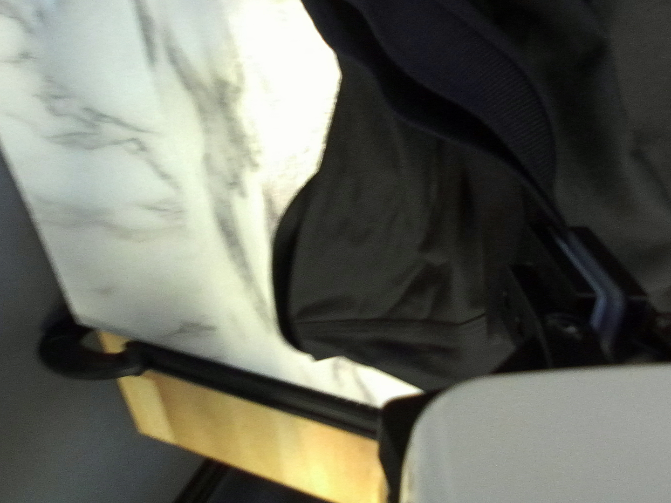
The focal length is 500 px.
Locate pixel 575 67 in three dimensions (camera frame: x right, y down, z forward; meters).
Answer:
(0.090, -0.069, 0.188)

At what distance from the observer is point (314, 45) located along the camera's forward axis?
0.799 feet

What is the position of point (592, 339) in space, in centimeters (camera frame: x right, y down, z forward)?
(5.4, 1.8, 10.4)

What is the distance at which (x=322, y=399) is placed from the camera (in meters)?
0.378

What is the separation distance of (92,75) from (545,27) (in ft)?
0.834

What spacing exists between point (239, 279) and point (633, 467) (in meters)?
0.307

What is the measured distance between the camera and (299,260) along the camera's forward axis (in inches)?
10.62

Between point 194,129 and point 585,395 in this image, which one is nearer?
point 585,395

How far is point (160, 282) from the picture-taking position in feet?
1.271

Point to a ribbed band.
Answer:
[493, 93]

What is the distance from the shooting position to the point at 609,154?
19.2 centimetres

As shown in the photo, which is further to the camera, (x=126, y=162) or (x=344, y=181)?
(x=126, y=162)

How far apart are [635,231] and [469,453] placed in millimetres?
172

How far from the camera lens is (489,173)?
207 mm

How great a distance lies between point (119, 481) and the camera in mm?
594

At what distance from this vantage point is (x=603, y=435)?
66 millimetres

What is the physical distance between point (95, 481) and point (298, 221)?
473 mm

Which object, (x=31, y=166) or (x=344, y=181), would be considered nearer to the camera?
(x=344, y=181)
